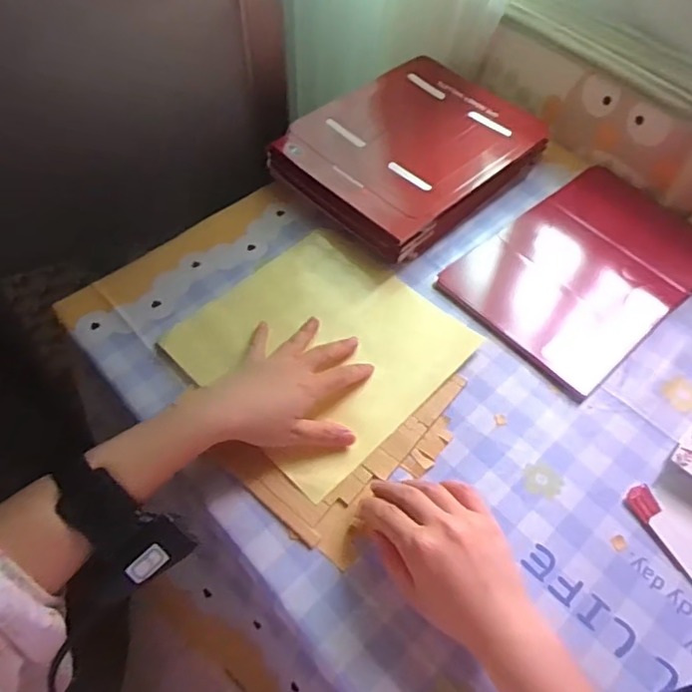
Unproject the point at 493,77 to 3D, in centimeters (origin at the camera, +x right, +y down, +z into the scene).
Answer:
(18.6, -34.0, 71.8)

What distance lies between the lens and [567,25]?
633 mm

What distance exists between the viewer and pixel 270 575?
0.412m

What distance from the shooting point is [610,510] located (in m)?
0.444

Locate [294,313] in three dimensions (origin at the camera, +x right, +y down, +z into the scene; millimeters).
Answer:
(-48, -31, 534)

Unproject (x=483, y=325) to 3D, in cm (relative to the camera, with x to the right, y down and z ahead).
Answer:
(12.9, -1.9, 53.4)

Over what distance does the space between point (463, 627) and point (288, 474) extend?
0.172 m

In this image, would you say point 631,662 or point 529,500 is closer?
point 631,662

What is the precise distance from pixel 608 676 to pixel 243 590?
30.4cm

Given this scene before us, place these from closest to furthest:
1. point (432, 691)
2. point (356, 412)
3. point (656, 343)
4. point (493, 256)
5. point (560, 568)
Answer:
point (432, 691) → point (560, 568) → point (356, 412) → point (656, 343) → point (493, 256)

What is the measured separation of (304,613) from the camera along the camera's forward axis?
1.308 ft

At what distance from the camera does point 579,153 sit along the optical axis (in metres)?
0.682

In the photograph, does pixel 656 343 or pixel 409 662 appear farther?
pixel 656 343

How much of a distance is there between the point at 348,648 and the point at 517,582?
0.407 ft

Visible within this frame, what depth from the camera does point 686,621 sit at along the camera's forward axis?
403 mm

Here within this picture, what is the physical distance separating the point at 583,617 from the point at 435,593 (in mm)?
131

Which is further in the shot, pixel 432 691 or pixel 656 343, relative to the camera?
pixel 656 343

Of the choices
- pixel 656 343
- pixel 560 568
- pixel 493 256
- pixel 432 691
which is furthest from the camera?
pixel 493 256

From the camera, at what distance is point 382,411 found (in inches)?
19.08

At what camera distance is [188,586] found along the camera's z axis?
21.86 inches

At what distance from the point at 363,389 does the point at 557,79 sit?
17.61 inches

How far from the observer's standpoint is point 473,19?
676mm

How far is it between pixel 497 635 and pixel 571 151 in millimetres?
567
